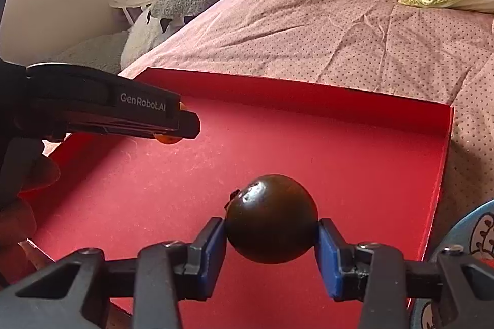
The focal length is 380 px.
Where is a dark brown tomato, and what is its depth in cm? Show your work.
Position in the image: (272, 219)
Edges: (247, 185), (297, 257)
Apparent size = √((297 - 247)² + (257 - 185)²) = 88 px
Actual size ≈ 3.2 cm
Distance from the camera = focal length · actual size / apparent size = 380 · 3.2 / 88 = 13.8 cm
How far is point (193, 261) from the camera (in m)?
0.101
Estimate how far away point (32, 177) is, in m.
0.169
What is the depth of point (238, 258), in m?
0.253
